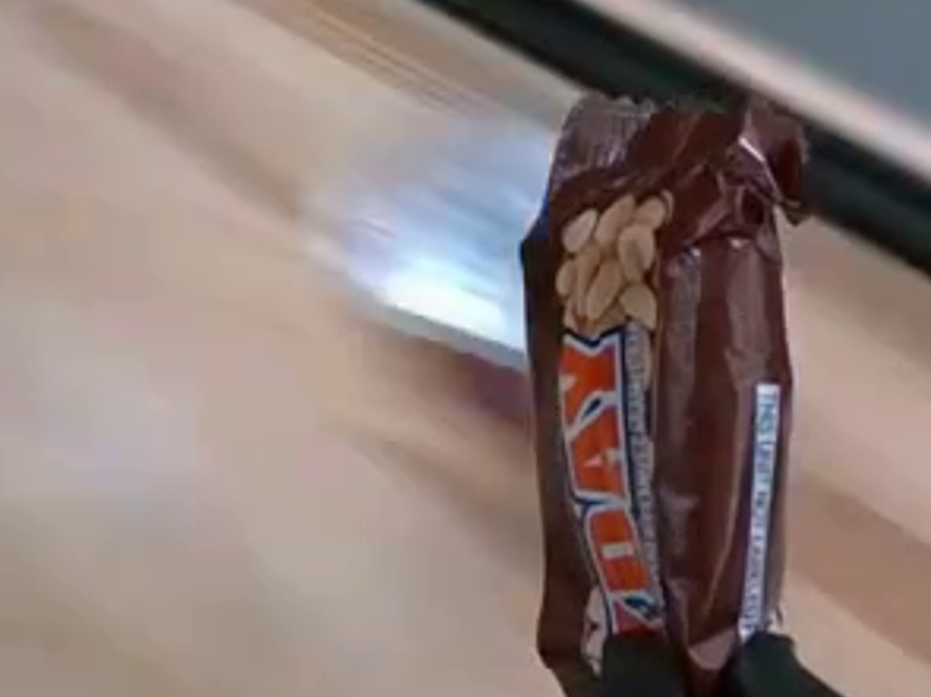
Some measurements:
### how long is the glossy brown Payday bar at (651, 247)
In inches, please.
2.2 inches

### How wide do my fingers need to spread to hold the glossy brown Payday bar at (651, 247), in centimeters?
2.8 centimeters

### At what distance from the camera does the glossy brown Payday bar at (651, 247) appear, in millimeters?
108 millimeters

